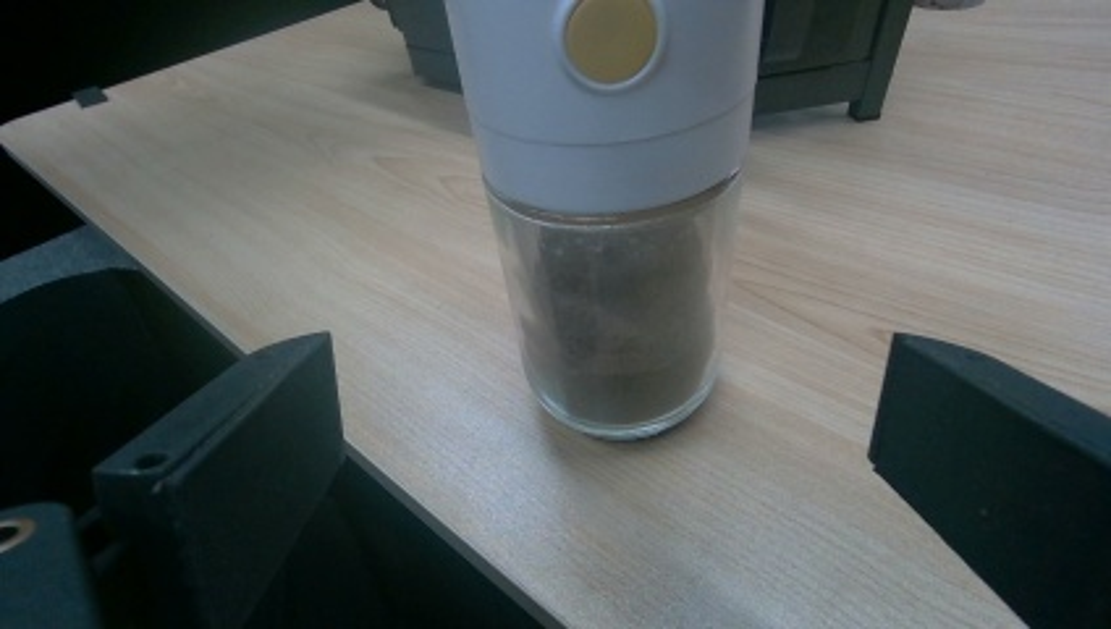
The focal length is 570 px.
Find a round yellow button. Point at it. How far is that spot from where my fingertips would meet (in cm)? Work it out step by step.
Where the fingertips would meet: at (599, 347), depth ≈ 11.2 cm
Round yellow button: at (611, 35), depth ≈ 8.6 cm
Ahead = object depth − fingertip depth = 8.6 − 11.2 = -2.6 cm
Right of the fingertips ≈ 0.0 cm
Down from the fingertips ≈ -4.9 cm
Straight-line distance = √(ahead² + right² + down²) = √((-2.6)² + 0.0² + (-4.9)²) = 5.5 cm
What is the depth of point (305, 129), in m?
0.369
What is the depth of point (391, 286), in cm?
23.1
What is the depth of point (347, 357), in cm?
20.2
